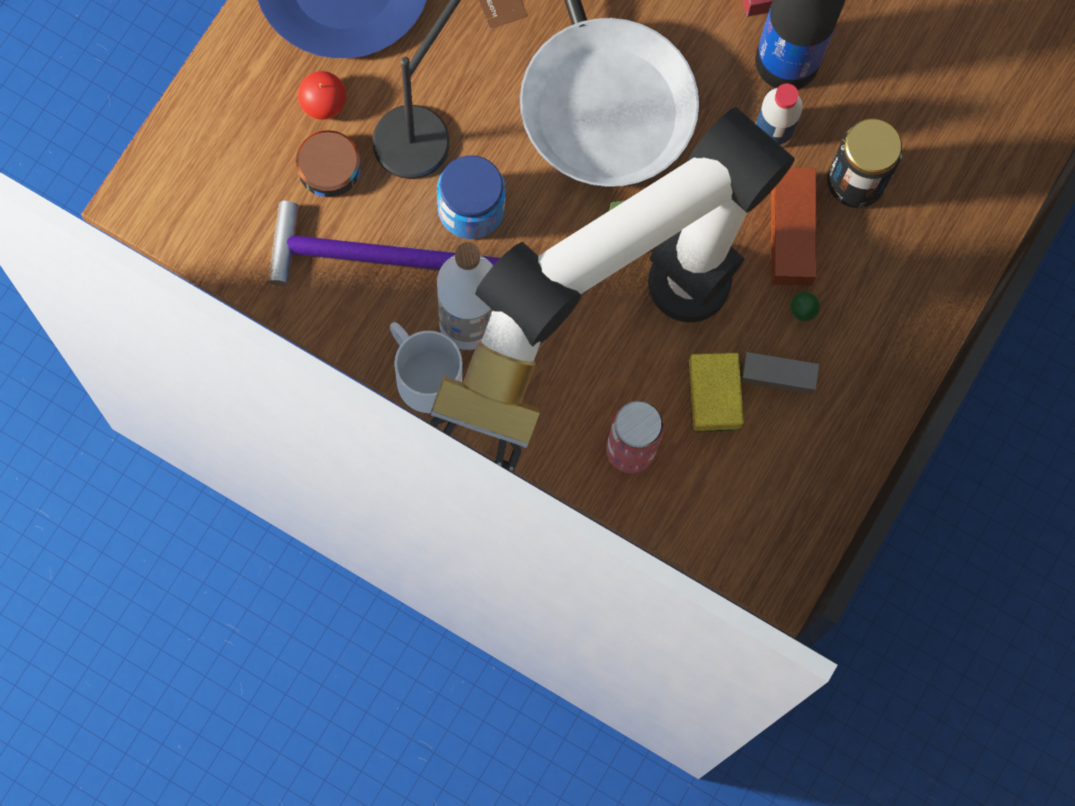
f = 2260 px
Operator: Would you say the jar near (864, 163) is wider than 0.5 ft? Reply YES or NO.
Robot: NO
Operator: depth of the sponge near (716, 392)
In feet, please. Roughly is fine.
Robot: Approximately 10 ft
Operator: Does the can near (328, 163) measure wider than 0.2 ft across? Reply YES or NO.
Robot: YES
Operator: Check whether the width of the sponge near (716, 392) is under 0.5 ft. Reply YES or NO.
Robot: YES
